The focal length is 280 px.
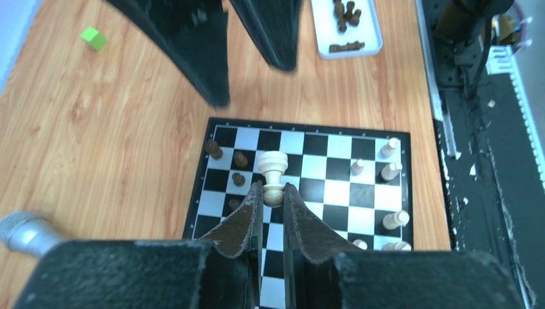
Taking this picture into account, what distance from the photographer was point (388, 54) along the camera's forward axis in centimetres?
43.9

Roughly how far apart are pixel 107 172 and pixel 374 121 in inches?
15.73

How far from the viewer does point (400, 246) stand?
0.324 metres

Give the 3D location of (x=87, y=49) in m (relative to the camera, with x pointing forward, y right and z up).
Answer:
(0.491, -0.339, 0.192)

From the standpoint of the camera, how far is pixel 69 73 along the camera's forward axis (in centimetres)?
47.6

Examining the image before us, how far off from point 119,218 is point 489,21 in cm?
57.3

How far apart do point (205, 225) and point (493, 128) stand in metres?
0.413

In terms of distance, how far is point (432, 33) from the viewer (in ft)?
1.421

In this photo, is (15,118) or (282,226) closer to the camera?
(282,226)

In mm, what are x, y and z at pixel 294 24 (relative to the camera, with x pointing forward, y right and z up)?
(128, 8, 61)

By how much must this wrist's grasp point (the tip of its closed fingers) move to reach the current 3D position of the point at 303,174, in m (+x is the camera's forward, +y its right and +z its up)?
(0.217, 0.036, -0.006)

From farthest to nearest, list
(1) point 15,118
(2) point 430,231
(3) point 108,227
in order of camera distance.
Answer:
(1) point 15,118 > (3) point 108,227 > (2) point 430,231

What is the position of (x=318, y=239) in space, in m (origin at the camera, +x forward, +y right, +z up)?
(0.079, 0.012, -0.023)

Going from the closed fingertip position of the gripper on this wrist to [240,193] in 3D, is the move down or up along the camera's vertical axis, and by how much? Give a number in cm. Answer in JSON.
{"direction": "down", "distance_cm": 3.0}

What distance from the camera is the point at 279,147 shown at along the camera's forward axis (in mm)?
383

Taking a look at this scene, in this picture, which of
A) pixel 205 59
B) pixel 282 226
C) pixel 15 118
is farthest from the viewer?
pixel 15 118

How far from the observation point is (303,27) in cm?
46.8

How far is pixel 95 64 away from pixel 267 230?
536mm

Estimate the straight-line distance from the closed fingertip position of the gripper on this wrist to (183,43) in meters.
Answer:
0.098

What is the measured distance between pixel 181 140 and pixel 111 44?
0.803 ft

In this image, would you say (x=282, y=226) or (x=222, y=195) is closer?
(x=282, y=226)

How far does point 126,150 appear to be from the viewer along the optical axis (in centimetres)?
41.8

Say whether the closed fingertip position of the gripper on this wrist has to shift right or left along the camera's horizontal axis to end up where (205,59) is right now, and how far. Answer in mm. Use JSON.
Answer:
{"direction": "left", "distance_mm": 42}

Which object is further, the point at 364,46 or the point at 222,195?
the point at 364,46

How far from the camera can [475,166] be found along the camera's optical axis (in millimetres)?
369

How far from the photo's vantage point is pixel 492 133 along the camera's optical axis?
0.380m

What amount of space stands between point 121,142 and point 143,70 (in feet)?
0.432
